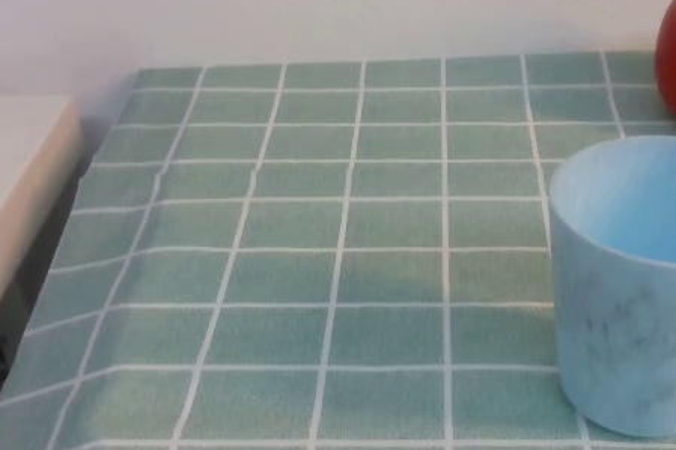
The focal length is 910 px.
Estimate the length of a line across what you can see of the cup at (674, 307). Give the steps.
Physical size ≈ 10.7 cm
Opposite edges: (674, 136), (674, 434)
Size in pixels = 434 − 136 = 298 px
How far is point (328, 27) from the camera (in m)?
0.587
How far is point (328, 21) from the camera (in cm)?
58.4
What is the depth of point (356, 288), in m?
0.412
